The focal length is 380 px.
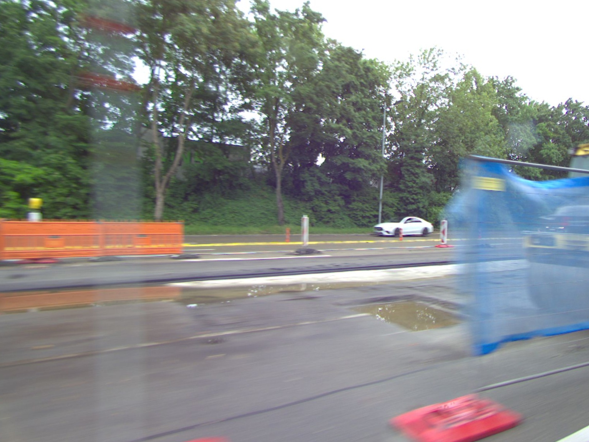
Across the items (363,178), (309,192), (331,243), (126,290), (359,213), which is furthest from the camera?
(363,178)

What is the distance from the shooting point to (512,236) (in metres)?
3.33

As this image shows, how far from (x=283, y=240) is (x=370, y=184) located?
65.5ft

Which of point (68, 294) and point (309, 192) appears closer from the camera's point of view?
point (68, 294)

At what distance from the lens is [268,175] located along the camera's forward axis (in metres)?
30.2

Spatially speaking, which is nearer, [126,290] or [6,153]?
[126,290]

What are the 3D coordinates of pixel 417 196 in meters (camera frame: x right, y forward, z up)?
(10.25, 30.71, 1.98)

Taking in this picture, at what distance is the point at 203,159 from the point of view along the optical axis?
27.2 meters

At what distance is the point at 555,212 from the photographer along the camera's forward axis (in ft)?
11.1

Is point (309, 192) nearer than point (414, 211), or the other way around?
point (309, 192)

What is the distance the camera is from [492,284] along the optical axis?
3149 millimetres

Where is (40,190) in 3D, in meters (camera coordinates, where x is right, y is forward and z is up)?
(-12.96, 20.52, 1.49)

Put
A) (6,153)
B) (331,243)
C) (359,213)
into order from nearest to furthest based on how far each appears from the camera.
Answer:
(331,243), (6,153), (359,213)

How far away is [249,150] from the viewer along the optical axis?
2994cm

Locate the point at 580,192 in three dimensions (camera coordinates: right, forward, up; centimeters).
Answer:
(287, 358, 28)

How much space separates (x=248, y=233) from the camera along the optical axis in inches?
922

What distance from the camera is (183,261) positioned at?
10554 millimetres

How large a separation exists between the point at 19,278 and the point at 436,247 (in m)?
14.4

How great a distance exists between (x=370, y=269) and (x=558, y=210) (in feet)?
23.2

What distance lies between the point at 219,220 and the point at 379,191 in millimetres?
13045

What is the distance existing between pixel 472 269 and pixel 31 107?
83.8ft

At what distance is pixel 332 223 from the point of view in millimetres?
28378

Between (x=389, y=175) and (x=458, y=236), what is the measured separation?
33.5m
